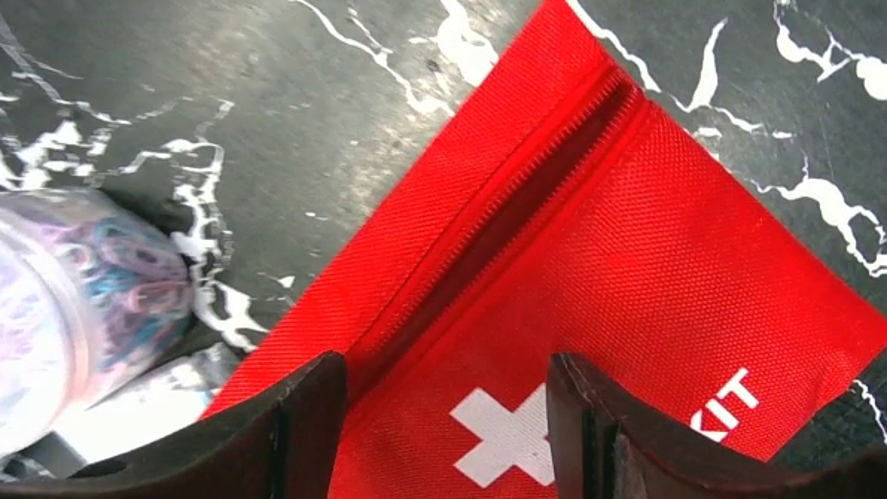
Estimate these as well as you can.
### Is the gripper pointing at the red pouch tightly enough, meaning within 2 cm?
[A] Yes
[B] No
B

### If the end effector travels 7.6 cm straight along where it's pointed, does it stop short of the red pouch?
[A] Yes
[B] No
B

